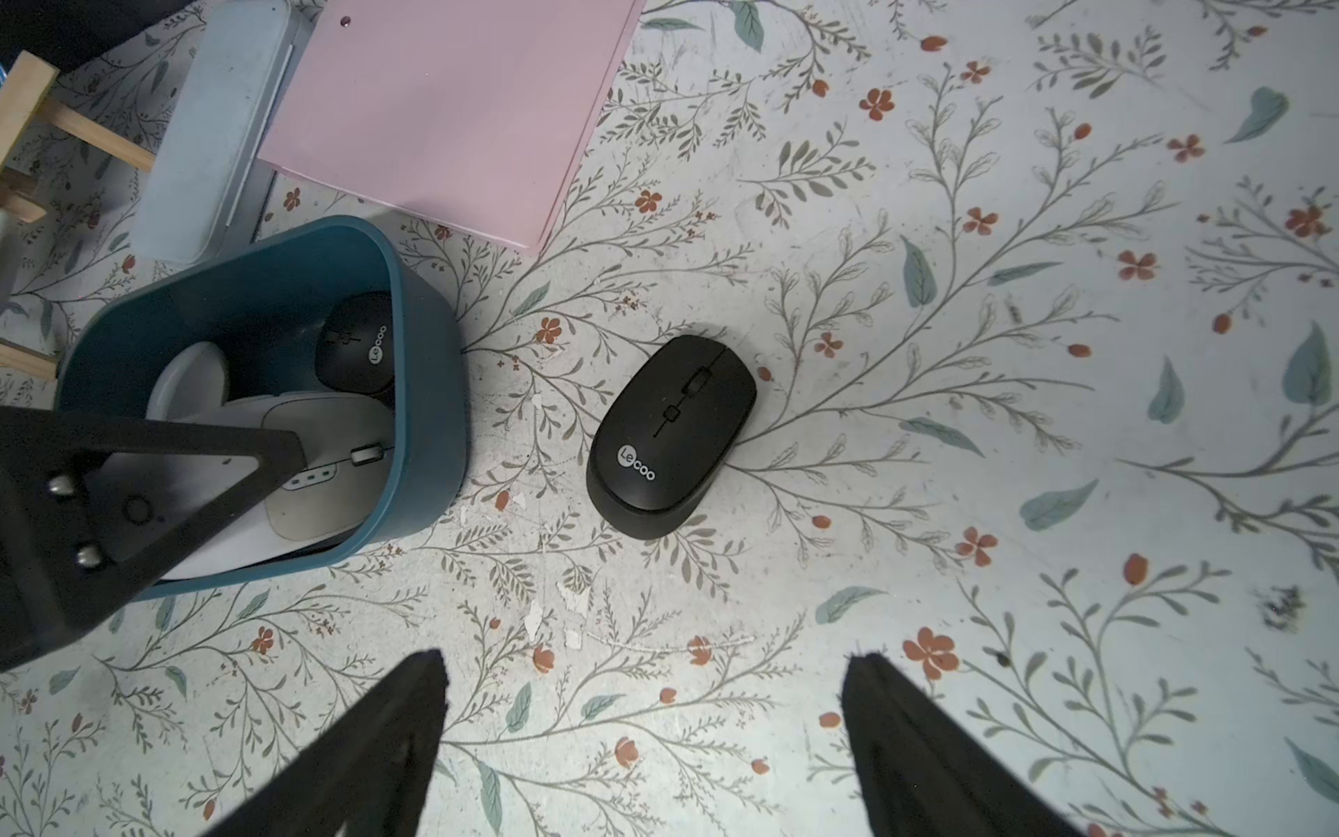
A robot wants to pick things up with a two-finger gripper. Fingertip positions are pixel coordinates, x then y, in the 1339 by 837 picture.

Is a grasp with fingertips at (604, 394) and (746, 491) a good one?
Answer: Yes

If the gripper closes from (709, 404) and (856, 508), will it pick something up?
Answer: No

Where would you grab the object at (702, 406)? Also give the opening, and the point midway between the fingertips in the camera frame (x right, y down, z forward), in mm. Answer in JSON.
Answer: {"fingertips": [[612, 391], [739, 488]], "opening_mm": 80, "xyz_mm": [12, 13, 236]}

